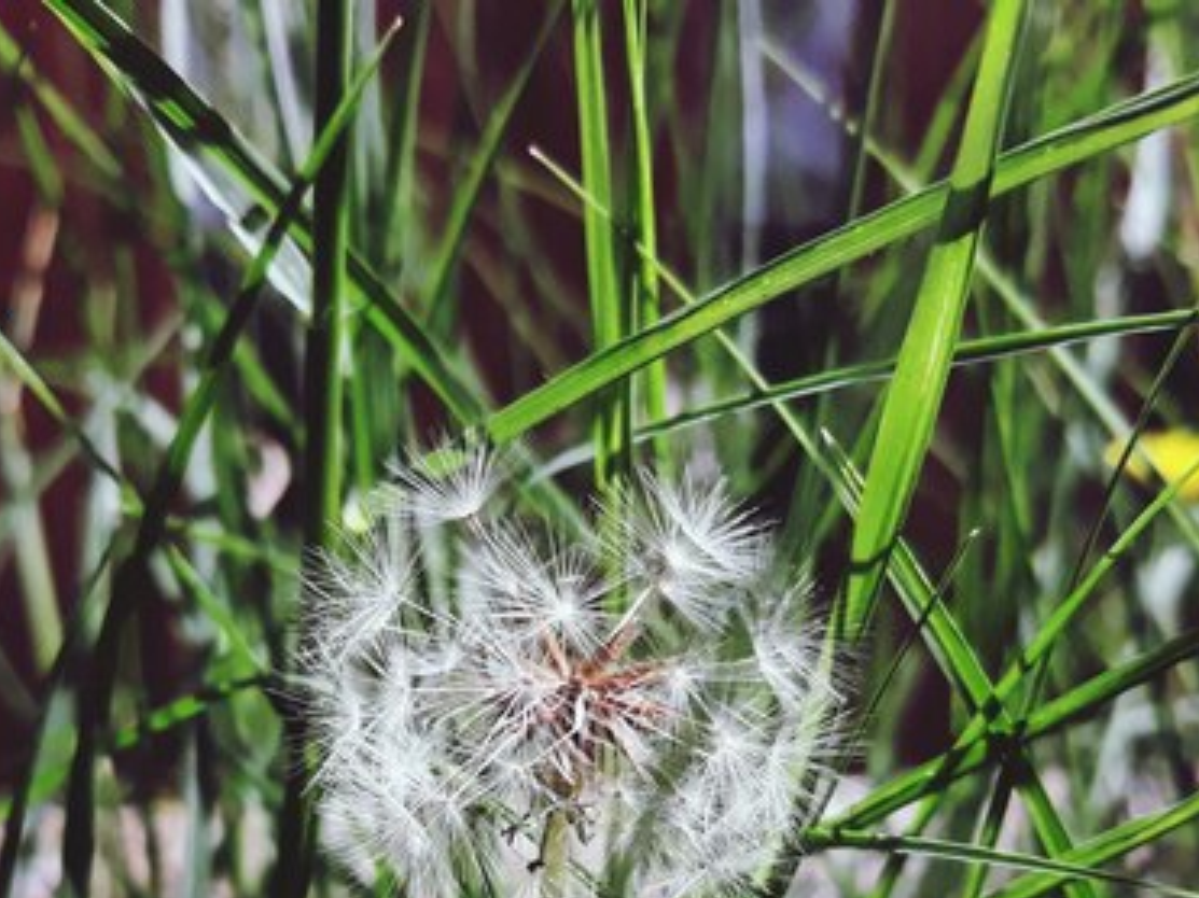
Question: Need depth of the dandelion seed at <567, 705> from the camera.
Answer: 13.4in

